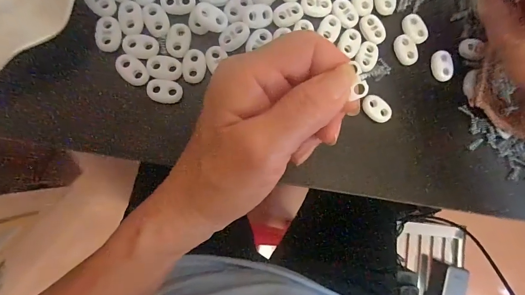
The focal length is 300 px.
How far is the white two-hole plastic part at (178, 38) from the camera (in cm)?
20.2
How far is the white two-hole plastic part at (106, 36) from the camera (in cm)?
19.5
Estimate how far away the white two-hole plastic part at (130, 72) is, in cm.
19.7
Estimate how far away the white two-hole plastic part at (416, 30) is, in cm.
22.7
